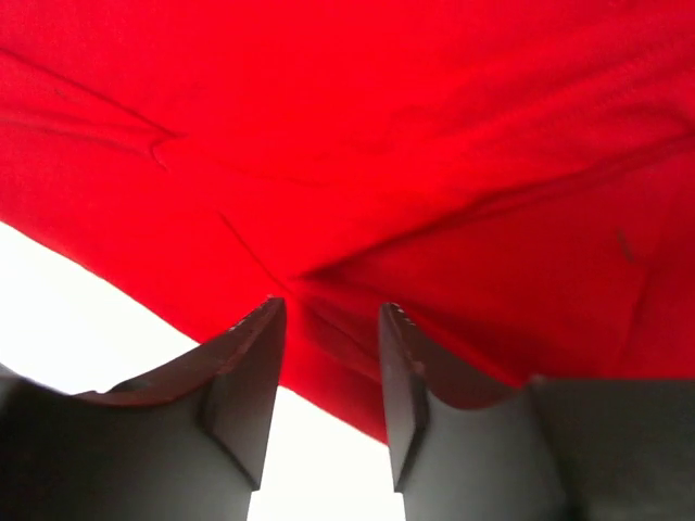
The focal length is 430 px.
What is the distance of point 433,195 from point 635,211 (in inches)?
2.23

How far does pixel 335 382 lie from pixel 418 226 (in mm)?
81

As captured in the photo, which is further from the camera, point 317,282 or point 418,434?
point 317,282

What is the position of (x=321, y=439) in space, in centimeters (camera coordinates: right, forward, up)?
(-1.2, 20.4, -8.3)

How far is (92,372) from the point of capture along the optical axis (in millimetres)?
292

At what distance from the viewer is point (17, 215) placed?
0.258m

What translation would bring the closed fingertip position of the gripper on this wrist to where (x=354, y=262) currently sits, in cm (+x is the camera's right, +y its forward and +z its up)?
(0.9, 1.3, 1.8)

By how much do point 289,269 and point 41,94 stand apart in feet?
0.571

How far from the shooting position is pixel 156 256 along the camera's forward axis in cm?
21.8

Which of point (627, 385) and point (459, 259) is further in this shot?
point (459, 259)

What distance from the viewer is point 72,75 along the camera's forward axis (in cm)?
21.4

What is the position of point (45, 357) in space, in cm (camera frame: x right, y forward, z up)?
(-23.0, 31.9, -6.9)

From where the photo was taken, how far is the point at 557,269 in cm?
13.4

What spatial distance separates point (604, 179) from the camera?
0.387 ft

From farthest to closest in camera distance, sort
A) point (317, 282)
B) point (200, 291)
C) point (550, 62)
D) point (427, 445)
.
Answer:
point (200, 291), point (317, 282), point (550, 62), point (427, 445)

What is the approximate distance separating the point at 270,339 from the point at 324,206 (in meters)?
0.059

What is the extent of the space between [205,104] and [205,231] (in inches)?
2.23

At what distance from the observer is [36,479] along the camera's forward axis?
36 mm

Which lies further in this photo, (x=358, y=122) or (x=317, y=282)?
(x=317, y=282)

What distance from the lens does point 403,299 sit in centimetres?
16.2

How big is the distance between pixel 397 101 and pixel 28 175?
229 mm

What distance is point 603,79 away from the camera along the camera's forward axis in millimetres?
111

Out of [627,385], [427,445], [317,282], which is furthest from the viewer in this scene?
[317,282]

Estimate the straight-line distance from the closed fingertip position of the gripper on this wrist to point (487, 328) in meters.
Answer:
0.056

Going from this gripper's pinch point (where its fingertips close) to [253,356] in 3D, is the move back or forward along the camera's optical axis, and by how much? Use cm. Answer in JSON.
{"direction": "back", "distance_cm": 4.8}

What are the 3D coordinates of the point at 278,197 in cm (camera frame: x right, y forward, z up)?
(-2.8, 17.1, 2.8)

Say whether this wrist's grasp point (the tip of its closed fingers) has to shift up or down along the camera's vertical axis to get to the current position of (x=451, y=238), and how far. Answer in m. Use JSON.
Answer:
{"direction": "up", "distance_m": 0.027}
